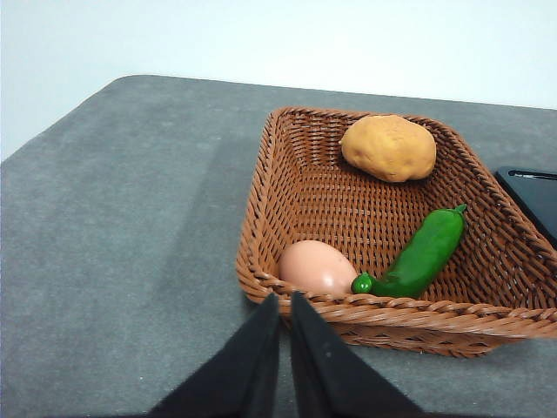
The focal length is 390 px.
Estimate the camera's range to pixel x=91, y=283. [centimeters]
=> 28.4
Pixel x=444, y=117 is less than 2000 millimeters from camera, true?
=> yes
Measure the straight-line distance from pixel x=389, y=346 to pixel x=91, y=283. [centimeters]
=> 21.0
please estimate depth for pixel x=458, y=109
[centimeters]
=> 70.3
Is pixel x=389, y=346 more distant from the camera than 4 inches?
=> yes
